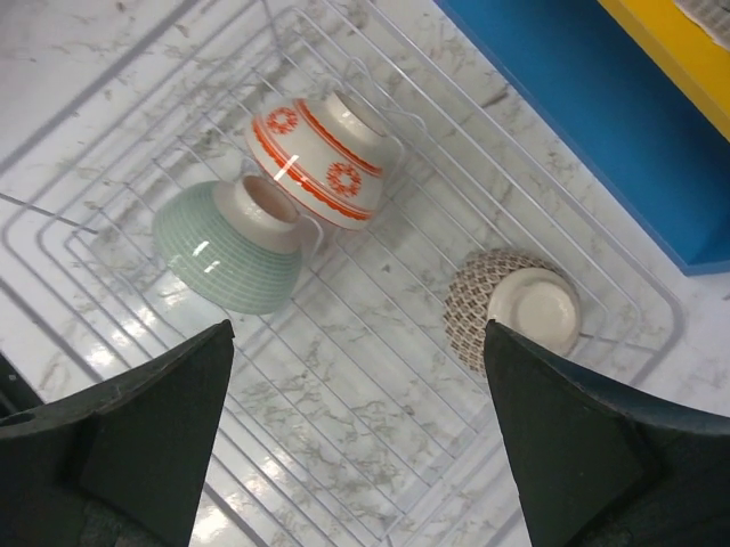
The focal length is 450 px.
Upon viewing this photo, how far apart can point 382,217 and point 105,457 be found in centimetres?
34.7

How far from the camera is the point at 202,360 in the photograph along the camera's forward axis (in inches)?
4.85

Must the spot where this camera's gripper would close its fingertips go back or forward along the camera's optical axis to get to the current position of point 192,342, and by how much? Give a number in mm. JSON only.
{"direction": "back", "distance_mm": 22}

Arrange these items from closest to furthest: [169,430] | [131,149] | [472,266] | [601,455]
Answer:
[601,455]
[169,430]
[472,266]
[131,149]

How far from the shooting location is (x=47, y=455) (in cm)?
6.3

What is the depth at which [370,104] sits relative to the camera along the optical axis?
414 mm

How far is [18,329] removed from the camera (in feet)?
1.264

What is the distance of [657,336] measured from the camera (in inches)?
16.17

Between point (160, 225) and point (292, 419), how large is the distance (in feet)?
0.662

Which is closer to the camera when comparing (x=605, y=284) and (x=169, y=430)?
(x=169, y=430)

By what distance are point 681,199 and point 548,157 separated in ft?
0.419

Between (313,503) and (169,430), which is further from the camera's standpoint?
(313,503)

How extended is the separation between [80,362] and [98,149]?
19.1 centimetres

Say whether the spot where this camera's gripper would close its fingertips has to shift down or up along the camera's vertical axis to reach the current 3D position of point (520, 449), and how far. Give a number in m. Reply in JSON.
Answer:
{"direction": "down", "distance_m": 0.026}

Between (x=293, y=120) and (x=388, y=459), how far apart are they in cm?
29.0

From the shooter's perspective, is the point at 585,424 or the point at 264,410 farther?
the point at 264,410

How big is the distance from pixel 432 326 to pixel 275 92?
0.260 m

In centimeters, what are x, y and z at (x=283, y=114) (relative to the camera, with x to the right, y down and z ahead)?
(-5.2, -10.4, 29.0)

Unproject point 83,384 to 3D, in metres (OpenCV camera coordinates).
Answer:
(-0.243, 0.096, 0.384)

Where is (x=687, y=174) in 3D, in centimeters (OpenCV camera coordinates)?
(30.2, -9.3, 41.1)

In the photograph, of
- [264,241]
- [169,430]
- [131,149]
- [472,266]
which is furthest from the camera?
[131,149]

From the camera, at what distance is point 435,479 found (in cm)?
39.1

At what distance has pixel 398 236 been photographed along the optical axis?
1.335ft

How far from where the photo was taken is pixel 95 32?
0.410m

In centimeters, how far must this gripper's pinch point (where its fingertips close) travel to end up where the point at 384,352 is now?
25.5

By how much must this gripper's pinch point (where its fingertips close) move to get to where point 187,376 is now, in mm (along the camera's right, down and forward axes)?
(-42, 5, -37)

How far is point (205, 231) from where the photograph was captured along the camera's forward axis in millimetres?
278
